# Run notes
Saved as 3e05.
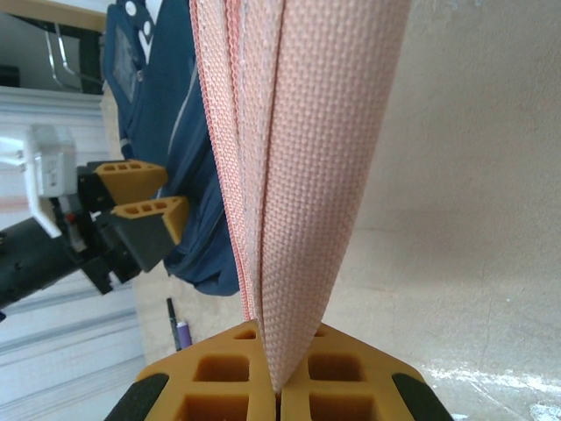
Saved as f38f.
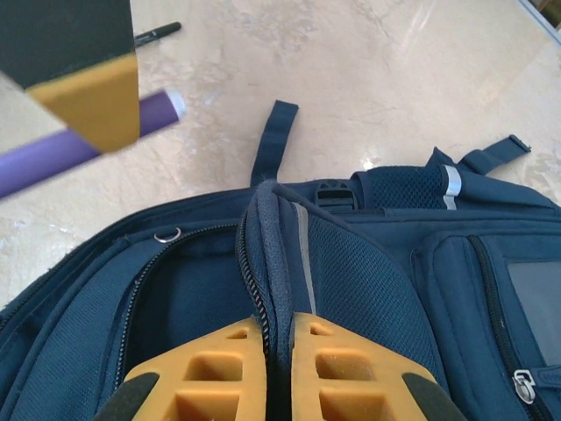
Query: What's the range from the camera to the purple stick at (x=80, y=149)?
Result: The depth is 13.1 cm.
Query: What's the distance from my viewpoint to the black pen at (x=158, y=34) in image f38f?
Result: It's 38.7 cm away.
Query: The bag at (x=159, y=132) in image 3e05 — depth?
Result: About 38.7 cm.
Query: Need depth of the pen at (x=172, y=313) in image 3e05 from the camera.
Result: 59.4 cm, roughly.
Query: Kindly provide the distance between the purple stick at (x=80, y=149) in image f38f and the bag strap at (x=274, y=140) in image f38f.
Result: The distance is about 21.0 cm.
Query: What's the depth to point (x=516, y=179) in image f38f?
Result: Maybe 34.8 cm.
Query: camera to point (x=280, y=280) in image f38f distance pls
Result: Estimated at 9.0 cm.
